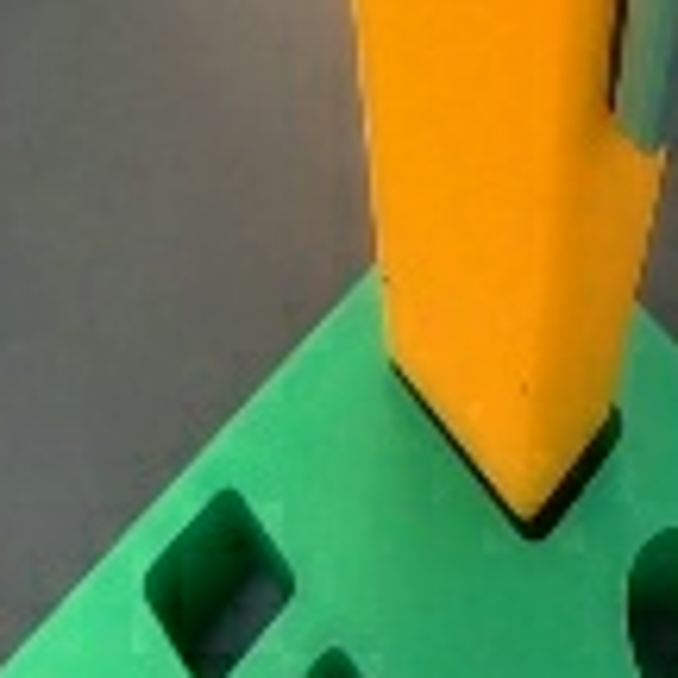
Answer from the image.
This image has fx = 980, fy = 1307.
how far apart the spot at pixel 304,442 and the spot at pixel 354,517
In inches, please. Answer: 0.7
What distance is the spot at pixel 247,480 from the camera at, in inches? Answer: 9.5
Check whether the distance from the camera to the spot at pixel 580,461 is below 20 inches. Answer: Yes
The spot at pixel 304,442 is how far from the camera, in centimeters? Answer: 24.3
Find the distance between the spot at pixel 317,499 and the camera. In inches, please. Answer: 9.4
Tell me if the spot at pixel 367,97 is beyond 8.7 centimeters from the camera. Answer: Yes
